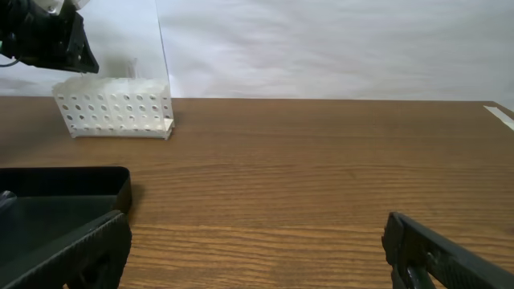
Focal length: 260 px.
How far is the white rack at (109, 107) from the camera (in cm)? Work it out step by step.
True size ~ 18.8 cm
Edges: (58, 106), (171, 107)
Size in pixels = sqrt((171 - 58)**2 + (107 - 106)**2) = 113 px
Depth = focal length * true size / size in pixels = 260 * 18.8 / 113 = 43.3 cm
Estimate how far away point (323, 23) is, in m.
0.536
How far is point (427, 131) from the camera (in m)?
0.504
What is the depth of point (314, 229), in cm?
30.9
